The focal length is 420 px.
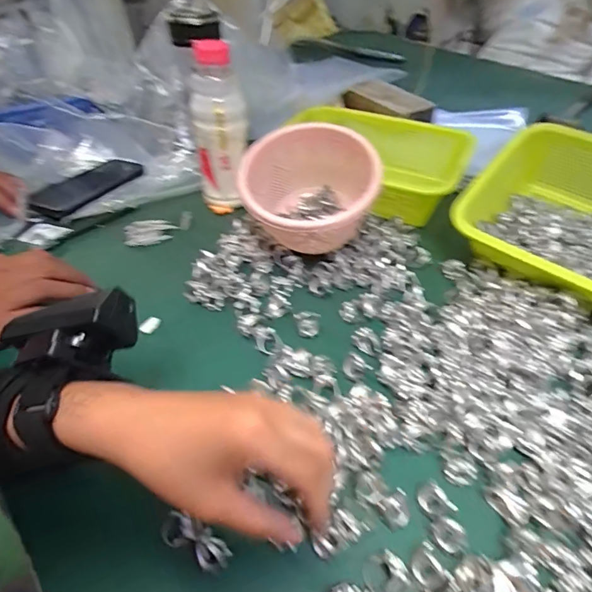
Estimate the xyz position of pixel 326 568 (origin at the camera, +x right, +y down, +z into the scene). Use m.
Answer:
(0.020, 0.178, 0.268)

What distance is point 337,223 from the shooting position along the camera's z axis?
0.41 metres

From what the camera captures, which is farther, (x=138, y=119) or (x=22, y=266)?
(x=138, y=119)

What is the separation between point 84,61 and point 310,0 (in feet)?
4.22

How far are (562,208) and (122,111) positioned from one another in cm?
64.6

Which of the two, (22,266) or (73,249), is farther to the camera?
(73,249)

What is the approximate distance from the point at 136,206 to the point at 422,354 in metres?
0.44

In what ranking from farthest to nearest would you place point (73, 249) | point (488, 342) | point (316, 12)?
1. point (316, 12)
2. point (73, 249)
3. point (488, 342)

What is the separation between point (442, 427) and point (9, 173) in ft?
2.20

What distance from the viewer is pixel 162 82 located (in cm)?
65.8

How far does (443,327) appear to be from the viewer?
1.285ft

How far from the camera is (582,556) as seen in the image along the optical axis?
25.6 cm

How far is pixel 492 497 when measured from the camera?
0.29 metres

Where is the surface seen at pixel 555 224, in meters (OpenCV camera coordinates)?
(0.300, -0.083, 0.470)

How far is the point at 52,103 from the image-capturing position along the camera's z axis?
0.66 meters

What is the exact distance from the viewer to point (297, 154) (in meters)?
0.49

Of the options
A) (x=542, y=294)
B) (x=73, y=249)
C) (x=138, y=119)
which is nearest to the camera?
(x=542, y=294)

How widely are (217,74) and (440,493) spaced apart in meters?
0.49

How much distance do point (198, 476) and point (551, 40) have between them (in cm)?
199.2

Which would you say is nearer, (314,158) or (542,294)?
(542,294)

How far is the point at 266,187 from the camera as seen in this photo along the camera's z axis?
502mm

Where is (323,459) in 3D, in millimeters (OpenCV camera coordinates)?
(14, 81, 205)

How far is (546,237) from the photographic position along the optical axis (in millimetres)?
467
